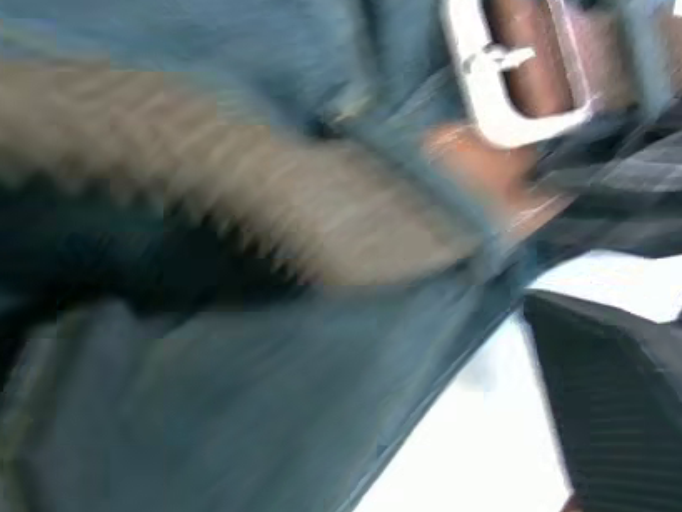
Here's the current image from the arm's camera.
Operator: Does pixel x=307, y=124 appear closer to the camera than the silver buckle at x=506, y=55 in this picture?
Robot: Yes.
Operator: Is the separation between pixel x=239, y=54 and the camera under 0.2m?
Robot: Yes.
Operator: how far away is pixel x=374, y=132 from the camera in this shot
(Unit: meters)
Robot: Approx. 0.138m.
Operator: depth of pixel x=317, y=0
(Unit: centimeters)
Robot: Approx. 12.8cm.
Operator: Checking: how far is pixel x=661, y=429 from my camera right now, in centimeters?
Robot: Approx. 7.1cm.
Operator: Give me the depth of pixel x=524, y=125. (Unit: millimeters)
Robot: Approx. 164mm.
